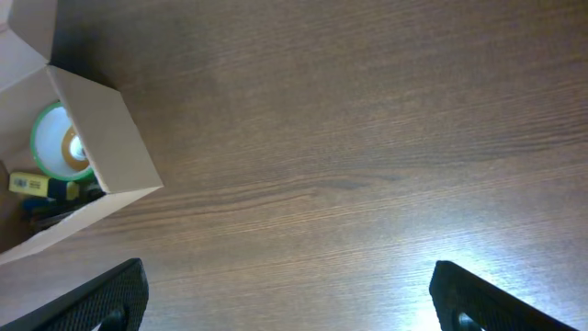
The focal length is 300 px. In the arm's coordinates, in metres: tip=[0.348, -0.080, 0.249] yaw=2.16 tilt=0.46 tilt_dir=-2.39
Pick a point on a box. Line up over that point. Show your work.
Box: pixel (38, 84)
Going straight down, the gripper lands at: (310, 199)
Offset right in the picture ≈ -0.276 m
Offset up in the picture ≈ 0.122 m
Picture right, in the arm's axes = (cos(yaw), sin(yaw)) = (cos(2.16), sin(2.16)) = (-0.556, 0.831)
Picture up, in the arm's axes = (-sin(yaw), cos(yaw)) = (-0.831, -0.556)
Move = offset right · picture right + offset up · picture up = -0.276 · (-0.556, 0.831) + 0.122 · (-0.831, -0.556) = (0.052, -0.297) m
New position = tip + move = (0.348, -0.080) + (0.052, -0.297) = (0.400, -0.377) m
Distance to move = √(0.052² + (-0.297)²) = 0.302 m
Lined up to begin with (within 0.02 m)? 0.302 ≥ 0.02, so no
